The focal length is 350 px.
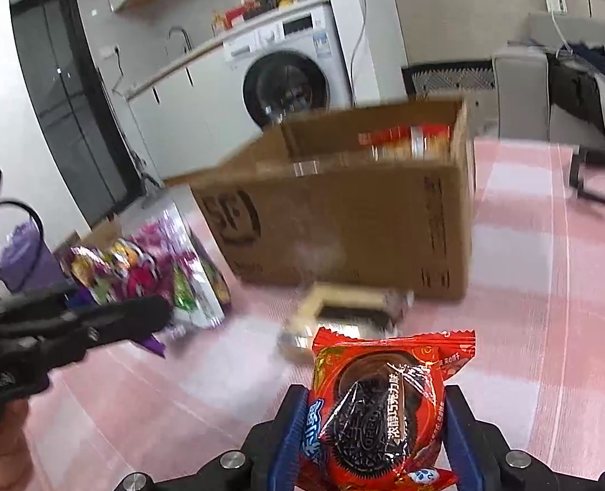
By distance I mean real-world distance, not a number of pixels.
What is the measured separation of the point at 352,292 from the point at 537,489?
0.205 m

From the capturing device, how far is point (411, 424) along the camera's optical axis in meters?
0.093

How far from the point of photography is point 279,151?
0.391 metres

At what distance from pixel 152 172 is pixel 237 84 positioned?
1.332 m

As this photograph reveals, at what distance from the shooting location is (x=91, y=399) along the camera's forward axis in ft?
0.919

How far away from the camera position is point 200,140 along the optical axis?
2.382 meters

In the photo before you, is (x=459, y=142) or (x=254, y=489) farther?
(x=459, y=142)

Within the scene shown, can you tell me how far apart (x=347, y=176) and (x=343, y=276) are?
0.285 feet

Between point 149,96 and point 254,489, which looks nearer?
point 254,489

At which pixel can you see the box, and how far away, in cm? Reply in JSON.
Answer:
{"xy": [358, 226], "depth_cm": 22.7}

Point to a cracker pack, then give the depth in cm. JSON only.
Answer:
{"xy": [347, 309], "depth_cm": 23.6}

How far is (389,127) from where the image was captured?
33.7 centimetres

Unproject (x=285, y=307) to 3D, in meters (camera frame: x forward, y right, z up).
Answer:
(0.287, -0.014, -0.051)

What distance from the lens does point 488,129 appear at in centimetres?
172.8

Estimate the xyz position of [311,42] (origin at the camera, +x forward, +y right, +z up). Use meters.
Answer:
(1.513, -0.011, 1.022)

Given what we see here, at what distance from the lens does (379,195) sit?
204mm

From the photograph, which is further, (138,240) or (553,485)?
(138,240)

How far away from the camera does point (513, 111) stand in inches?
41.55

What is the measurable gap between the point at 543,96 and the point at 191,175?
2445 millimetres
